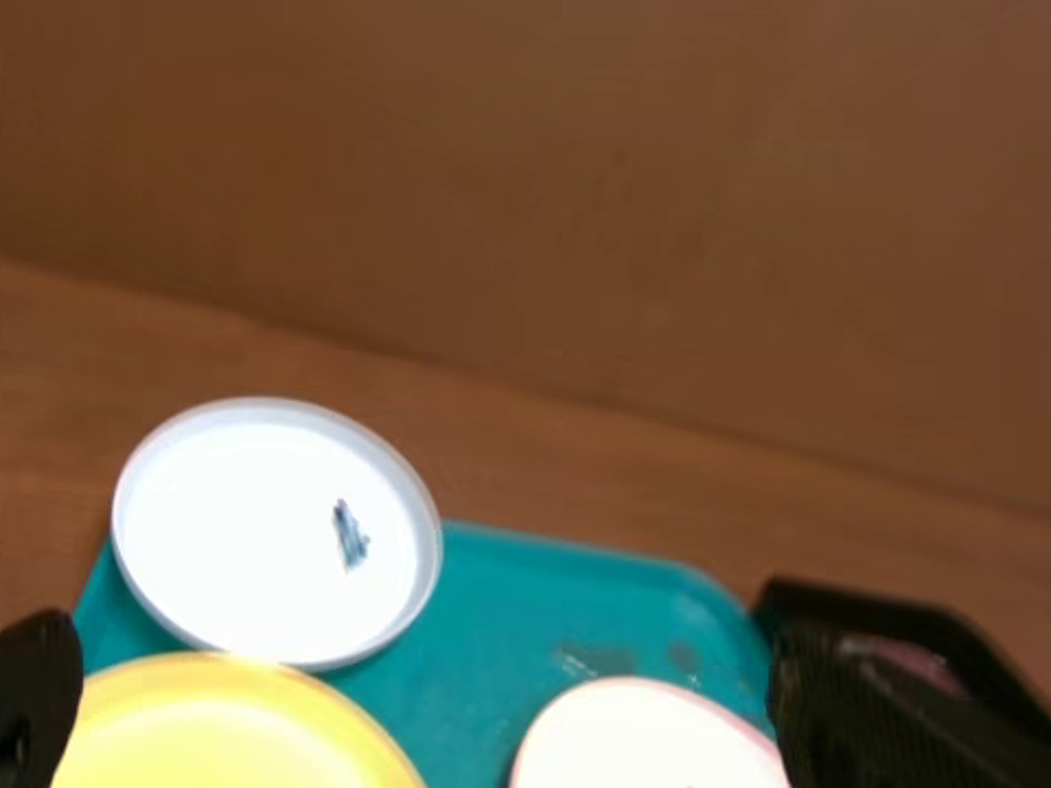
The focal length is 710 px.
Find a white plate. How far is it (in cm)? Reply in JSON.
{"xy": [642, 743], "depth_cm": 38.8}
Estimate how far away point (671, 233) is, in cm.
61.8
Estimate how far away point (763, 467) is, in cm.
70.0
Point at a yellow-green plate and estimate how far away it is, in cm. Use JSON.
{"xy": [228, 734], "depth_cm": 31.8}
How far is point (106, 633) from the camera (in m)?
0.345
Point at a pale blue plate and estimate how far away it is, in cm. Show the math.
Pixel: (279, 530)
Endpoints: (115, 497), (441, 563)
Apparent size = sqrt((441 - 115)**2 + (563 - 497)**2) = 333 px
Real size ~ 18.4 cm
Depth = focal length * real size / apparent size = 710 * 18.4 / 333 = 39.2 cm
